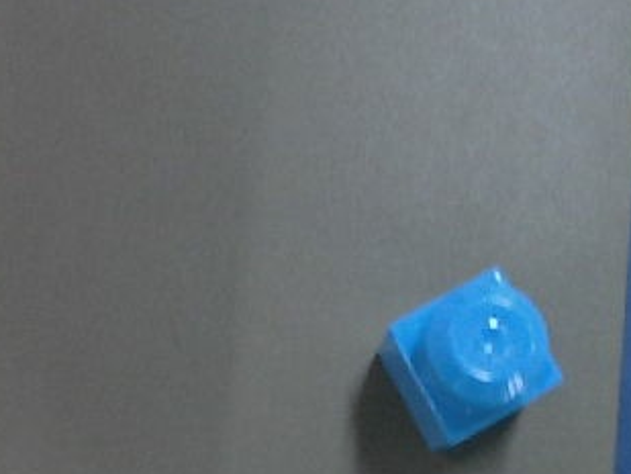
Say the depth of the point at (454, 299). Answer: It's 0.211 m away.
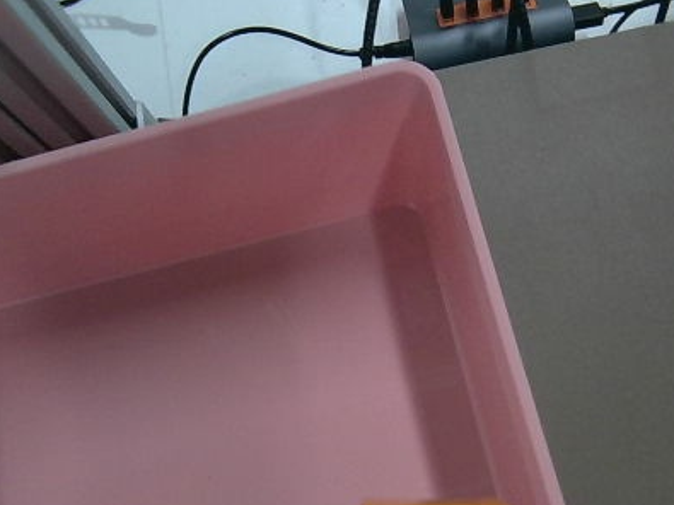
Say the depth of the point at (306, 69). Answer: It's 0.511 m away.
